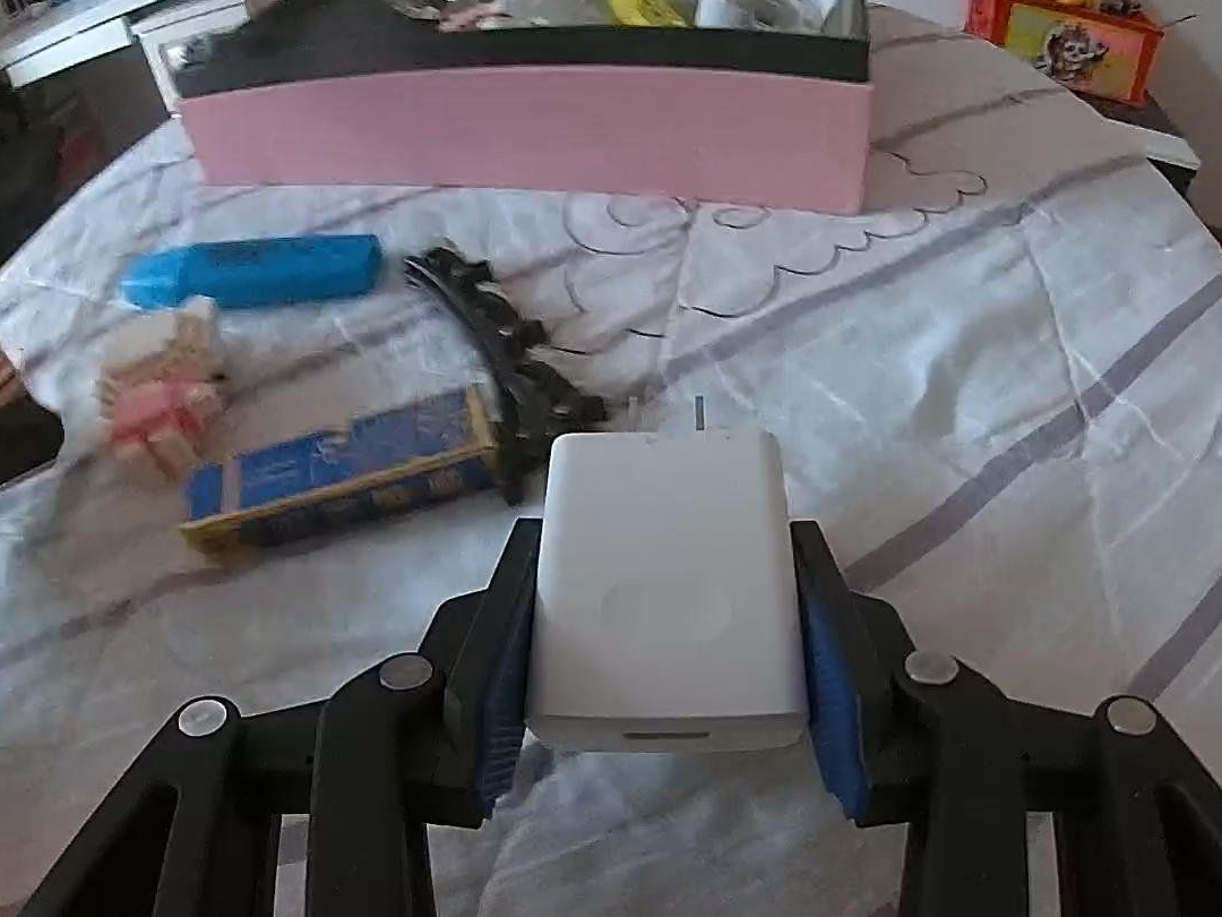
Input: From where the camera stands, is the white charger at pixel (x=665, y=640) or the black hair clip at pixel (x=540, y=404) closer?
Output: The nearer one is the white charger.
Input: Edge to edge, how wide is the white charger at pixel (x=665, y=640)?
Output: I'd put it at 3.6 cm.
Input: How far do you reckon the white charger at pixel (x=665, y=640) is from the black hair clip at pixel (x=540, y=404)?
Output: My estimate is 7.5 cm.
